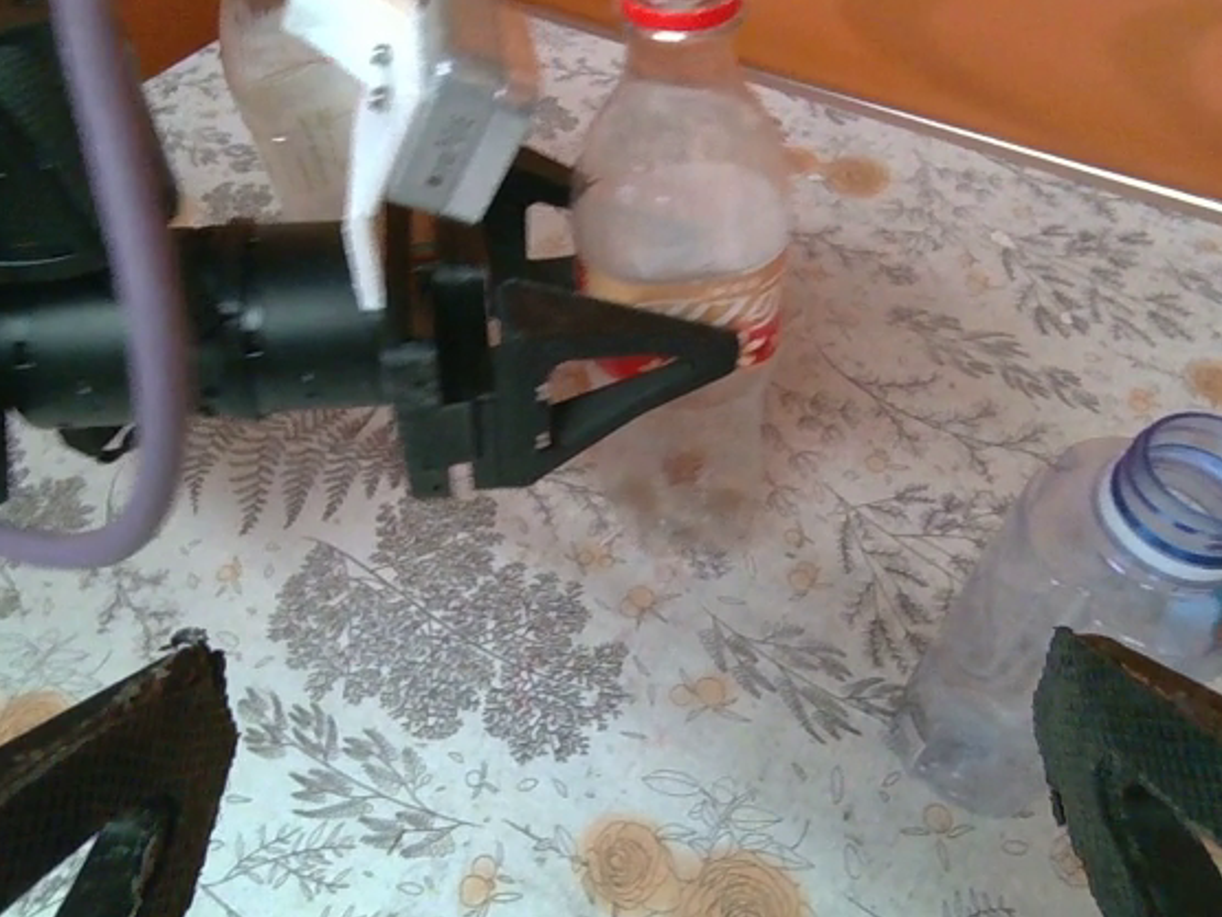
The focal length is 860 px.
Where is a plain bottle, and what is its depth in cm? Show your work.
Pixel: (682, 214)
Opposite edges: (574, 230), (790, 230)
Size in pixels = 790 - 574 = 216 px
True size ≈ 6.3 cm
Distance = focal length * true size / size in pixels = 860 * 6.3 / 216 = 25.1 cm
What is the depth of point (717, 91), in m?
0.231
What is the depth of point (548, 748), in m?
0.317
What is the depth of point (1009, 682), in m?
0.216
